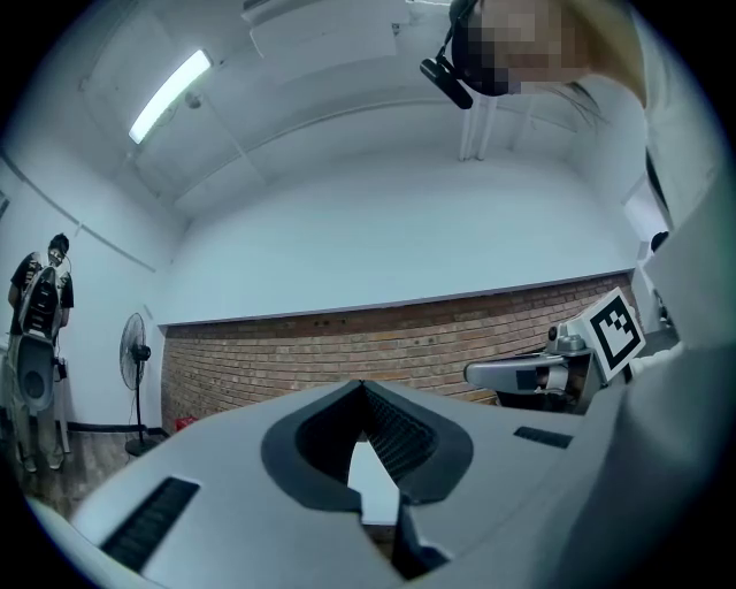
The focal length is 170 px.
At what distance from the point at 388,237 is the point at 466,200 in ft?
2.447

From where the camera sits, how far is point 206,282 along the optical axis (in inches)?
55.41

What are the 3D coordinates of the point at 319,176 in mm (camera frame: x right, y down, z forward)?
(-517, -1266, 1625)

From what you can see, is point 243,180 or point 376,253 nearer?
point 376,253

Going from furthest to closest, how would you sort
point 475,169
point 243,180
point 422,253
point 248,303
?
1. point 243,180
2. point 475,169
3. point 248,303
4. point 422,253

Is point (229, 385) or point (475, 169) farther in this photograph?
point (475, 169)

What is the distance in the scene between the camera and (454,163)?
1375 millimetres

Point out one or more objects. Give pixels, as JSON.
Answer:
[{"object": "standing fan", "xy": [135, 344]}]

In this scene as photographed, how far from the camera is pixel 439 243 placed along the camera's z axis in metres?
1.093

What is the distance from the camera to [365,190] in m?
1.402

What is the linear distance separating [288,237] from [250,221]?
700 millimetres

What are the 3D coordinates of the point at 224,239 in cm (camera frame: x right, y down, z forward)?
(-159.4, -60.7, 157.6)

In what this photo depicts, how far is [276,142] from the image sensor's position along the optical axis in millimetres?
1421

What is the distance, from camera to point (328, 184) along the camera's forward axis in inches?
60.34

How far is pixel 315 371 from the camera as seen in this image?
107.2cm

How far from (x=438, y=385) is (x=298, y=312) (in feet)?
3.268

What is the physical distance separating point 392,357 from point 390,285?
44.1 centimetres

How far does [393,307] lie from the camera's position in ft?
3.740
